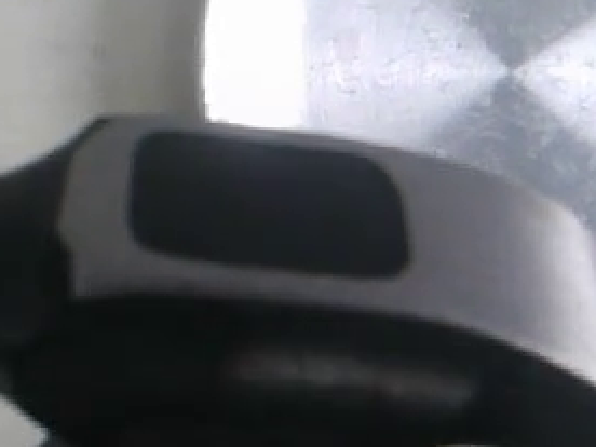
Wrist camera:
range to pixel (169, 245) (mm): 75
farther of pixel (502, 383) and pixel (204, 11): pixel (204, 11)
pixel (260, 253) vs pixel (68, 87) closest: pixel (260, 253)
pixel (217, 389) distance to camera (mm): 74
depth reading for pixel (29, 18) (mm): 272
